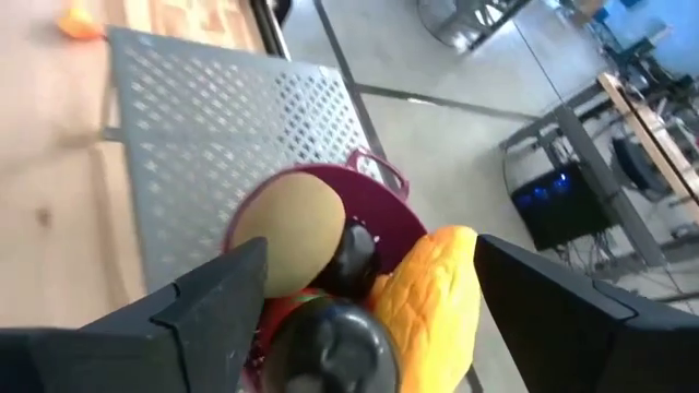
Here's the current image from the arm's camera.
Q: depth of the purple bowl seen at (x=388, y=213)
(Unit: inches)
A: ~9.7 in
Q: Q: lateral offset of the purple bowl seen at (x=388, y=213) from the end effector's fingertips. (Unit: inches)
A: Right: 0.7 in
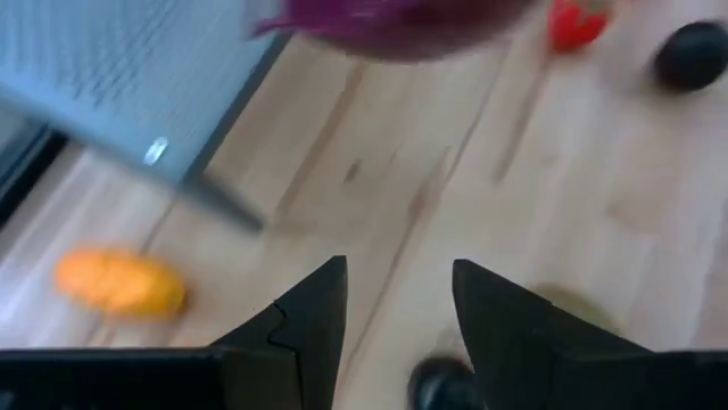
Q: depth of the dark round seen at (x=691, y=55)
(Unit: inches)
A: ~12.2 in
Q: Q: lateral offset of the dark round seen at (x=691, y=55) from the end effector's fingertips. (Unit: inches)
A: Right: 10.4 in
